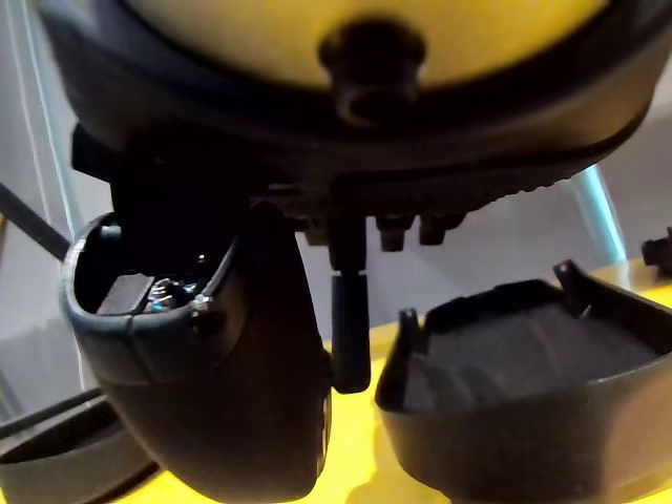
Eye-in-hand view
closer one (the spot at column 326, row 353, the spot at column 127, row 61): the spot at column 127, row 61
the spot at column 513, row 173 distance to camera: 6.6 centimetres
the spot at column 519, row 352 z-depth: 23.8 centimetres
the spot at column 292, row 437 depth value: 7.4 centimetres
